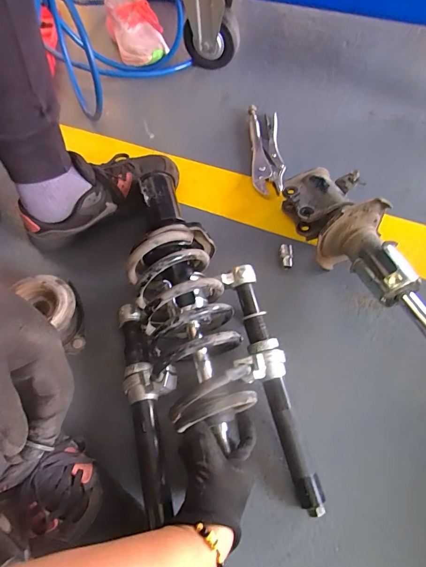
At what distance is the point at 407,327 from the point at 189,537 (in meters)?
0.411

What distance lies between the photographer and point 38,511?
382 mm

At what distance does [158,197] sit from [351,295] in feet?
1.110

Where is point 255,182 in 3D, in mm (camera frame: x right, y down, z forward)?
(80, -187, 663)

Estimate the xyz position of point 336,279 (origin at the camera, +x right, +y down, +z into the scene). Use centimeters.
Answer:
(19.9, -0.6, 57.5)

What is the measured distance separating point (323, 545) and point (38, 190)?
60.2 centimetres

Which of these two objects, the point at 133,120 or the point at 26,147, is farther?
the point at 133,120

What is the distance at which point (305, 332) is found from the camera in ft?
1.836

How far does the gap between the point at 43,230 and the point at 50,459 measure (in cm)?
34.0

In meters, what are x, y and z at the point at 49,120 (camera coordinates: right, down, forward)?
(-0.211, -0.211, 0.464)

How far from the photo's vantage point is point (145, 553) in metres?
0.303

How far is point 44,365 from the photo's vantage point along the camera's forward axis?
0.771ft

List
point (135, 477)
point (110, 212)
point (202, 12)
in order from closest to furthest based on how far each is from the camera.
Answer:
point (135, 477) → point (110, 212) → point (202, 12)

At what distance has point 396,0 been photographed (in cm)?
53.4

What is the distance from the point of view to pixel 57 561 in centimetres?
28.4

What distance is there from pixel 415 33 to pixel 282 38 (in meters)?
0.310

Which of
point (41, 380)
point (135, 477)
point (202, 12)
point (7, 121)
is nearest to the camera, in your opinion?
point (41, 380)

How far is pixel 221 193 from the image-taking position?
0.664 metres

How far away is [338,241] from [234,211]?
20.1cm

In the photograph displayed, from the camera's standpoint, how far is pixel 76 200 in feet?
1.816

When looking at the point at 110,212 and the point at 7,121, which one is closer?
the point at 7,121

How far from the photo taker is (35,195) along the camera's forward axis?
529 millimetres

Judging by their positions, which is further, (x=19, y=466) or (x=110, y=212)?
(x=110, y=212)
